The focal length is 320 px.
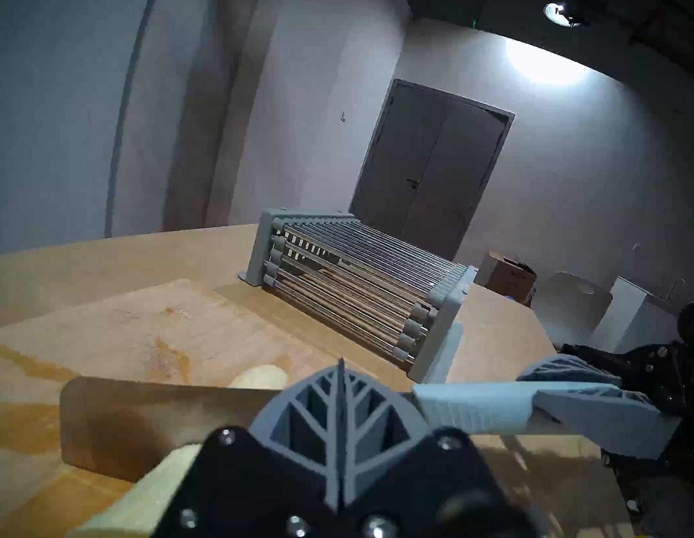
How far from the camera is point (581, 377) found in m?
0.15

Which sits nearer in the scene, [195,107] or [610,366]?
[610,366]

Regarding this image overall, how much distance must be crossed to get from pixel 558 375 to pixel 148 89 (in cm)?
180.8

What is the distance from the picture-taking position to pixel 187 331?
224 mm

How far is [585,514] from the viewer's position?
188mm

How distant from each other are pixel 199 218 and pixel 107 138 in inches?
35.44

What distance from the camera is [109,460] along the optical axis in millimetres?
112

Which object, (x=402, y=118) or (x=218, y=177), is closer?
(x=218, y=177)

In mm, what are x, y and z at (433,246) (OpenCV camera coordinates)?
(1118, -299, 4091)

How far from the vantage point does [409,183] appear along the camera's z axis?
407.4cm

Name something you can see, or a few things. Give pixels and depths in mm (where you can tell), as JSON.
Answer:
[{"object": "cutting board", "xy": [126, 323], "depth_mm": 207}, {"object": "knife", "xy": [153, 423], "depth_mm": 115}, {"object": "banana", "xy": [133, 513]}]

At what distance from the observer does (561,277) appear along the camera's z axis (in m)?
1.68

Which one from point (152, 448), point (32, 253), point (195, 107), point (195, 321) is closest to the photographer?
point (152, 448)

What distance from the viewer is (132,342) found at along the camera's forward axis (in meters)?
0.19

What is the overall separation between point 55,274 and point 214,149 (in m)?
1.85

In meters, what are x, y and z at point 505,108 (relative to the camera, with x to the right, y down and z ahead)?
(1.877, -1.916, 3.581)

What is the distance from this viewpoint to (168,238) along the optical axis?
1.347 feet

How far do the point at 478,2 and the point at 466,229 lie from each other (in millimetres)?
2948
